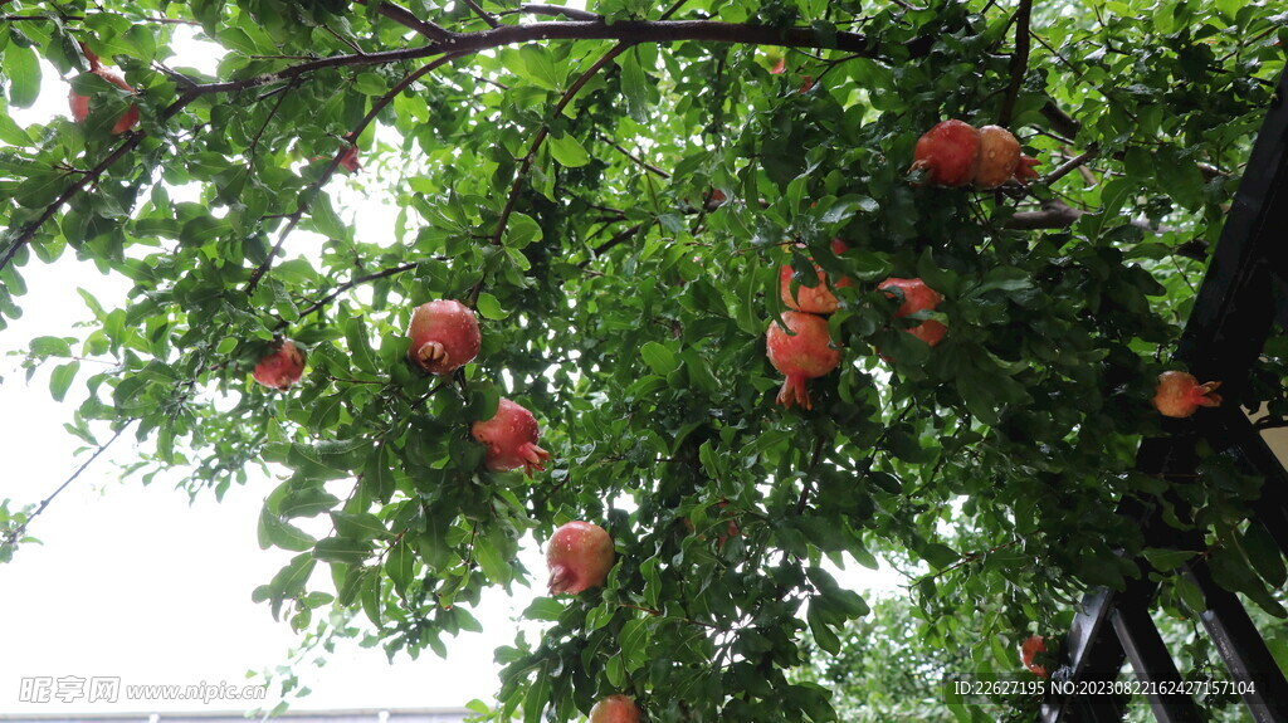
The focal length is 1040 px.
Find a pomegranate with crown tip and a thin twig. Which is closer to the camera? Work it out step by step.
Pomegranate with crown tip: pixel (800, 353), depth ≈ 109.3 cm
Thin twig: pixel (335, 166), depth ≈ 124.4 cm
Depths: 109.3 < 124.4
Closer: pomegranate with crown tip
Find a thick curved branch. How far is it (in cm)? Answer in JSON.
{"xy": [586, 32], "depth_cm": 120.8}
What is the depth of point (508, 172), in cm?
131.2
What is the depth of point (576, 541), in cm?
131.6
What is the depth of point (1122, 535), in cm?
126.1
